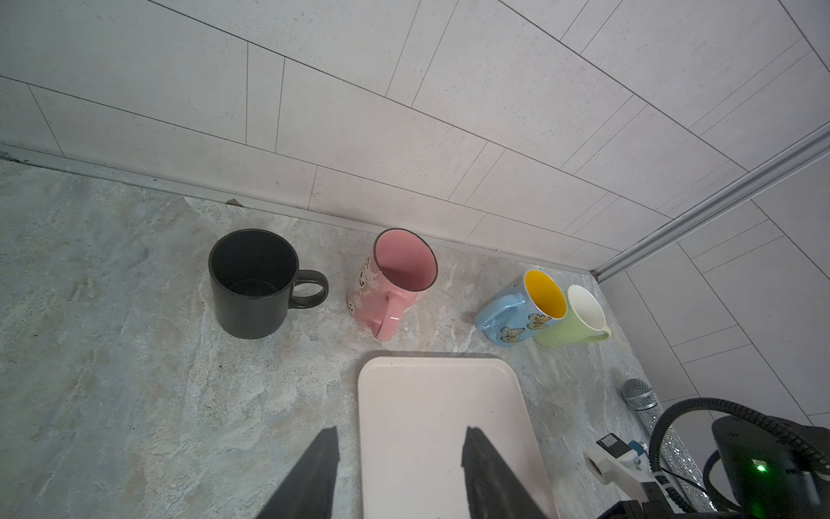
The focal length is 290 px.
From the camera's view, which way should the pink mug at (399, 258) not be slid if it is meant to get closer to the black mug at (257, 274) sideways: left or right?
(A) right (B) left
(A)
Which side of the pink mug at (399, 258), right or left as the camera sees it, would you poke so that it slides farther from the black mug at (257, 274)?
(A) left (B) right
(A)
